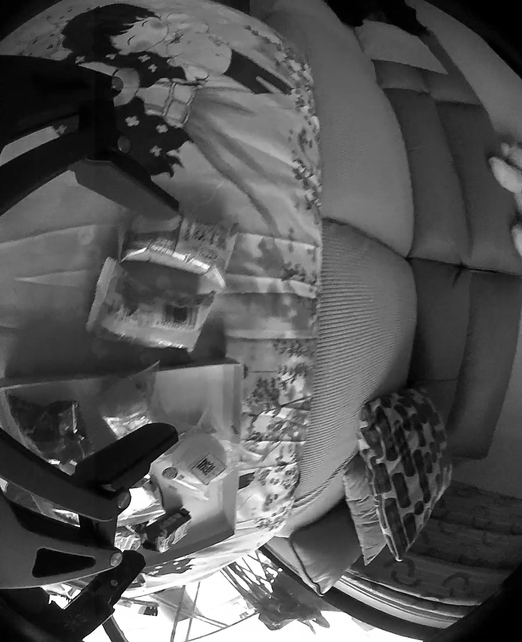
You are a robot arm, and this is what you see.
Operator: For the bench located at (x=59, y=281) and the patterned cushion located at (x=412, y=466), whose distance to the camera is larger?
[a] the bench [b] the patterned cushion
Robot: b
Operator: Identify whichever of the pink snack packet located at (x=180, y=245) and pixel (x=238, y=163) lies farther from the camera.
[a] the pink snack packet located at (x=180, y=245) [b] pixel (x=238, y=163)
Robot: b
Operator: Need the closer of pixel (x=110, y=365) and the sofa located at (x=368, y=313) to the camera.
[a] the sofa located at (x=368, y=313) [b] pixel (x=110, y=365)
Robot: b
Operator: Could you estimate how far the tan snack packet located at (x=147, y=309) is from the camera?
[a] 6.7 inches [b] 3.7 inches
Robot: a
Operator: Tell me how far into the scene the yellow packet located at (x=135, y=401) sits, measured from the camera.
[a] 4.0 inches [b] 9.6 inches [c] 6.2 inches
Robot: c
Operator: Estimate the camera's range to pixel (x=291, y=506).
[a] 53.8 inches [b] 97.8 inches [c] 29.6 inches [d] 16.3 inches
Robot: d
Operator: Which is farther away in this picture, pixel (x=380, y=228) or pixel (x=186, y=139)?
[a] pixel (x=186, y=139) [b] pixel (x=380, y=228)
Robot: b
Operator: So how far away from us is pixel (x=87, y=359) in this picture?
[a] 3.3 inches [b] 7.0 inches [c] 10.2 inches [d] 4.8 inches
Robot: b
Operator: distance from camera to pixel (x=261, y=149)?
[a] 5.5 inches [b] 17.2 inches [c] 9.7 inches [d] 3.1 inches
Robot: c
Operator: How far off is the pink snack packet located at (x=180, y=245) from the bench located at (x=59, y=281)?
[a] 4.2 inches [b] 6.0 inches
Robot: a
